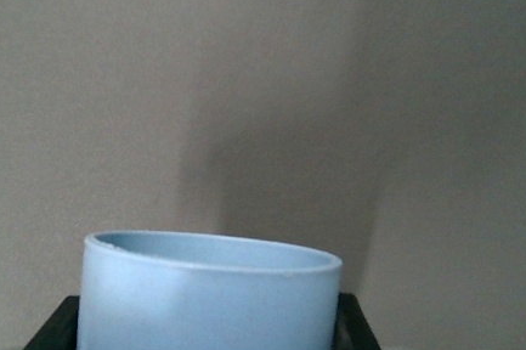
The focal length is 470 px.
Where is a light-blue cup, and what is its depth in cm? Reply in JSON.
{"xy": [205, 331], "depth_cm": 10.7}
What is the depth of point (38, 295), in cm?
23.9
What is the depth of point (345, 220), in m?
0.238
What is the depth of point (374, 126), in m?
0.237
